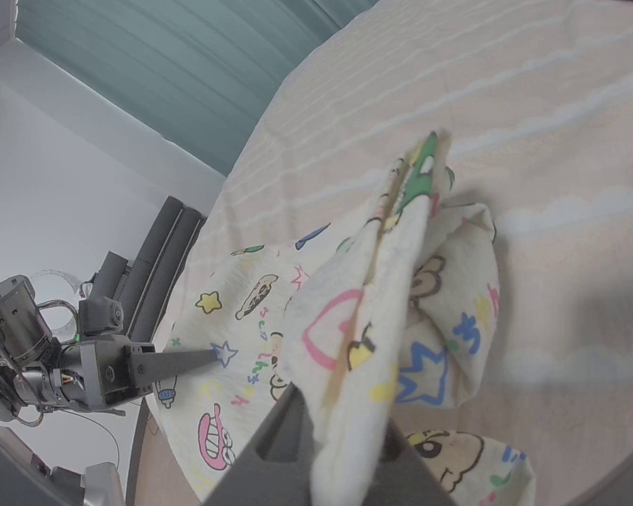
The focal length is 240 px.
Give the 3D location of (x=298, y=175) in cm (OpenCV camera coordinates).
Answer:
(-2.7, -11.2, 34.4)

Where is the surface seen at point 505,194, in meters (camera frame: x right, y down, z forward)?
(0.115, -0.035, 0.122)

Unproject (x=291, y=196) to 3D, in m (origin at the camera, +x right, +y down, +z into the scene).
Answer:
(-0.034, -0.078, 0.328)

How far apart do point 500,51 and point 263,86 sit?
1647 mm

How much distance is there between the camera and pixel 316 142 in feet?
1.176

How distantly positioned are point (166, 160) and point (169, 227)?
2.021 ft

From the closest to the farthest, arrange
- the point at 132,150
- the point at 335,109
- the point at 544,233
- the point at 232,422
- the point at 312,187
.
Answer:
1. the point at 544,233
2. the point at 232,422
3. the point at 312,187
4. the point at 335,109
5. the point at 132,150

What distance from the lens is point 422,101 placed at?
21.7cm

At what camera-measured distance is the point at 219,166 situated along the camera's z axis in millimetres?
2147

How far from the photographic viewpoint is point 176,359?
6.82 inches

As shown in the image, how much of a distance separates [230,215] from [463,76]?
463mm

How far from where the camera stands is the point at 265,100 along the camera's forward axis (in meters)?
1.509

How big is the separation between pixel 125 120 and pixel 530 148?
8.403 feet

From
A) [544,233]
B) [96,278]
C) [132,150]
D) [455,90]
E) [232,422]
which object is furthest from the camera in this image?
[132,150]

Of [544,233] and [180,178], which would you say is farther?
[180,178]

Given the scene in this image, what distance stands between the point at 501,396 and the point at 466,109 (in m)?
0.212

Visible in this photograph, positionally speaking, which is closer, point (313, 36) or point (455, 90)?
point (455, 90)

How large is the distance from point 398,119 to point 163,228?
2.050 meters

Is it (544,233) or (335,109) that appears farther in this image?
(335,109)

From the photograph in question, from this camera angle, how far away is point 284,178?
0.375 metres

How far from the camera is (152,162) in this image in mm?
1772

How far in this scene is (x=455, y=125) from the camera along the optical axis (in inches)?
6.77

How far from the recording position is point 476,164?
14.5cm
